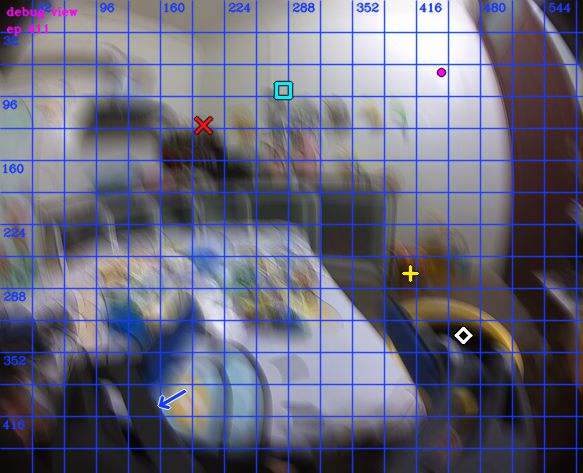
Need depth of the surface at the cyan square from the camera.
1.92 metres
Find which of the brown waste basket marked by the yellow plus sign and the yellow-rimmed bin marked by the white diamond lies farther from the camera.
the brown waste basket
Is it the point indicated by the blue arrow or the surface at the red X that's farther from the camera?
the surface at the red X
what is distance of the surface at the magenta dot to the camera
1.25 metres
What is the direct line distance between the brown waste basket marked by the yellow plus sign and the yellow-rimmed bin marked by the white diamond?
1.04 metres
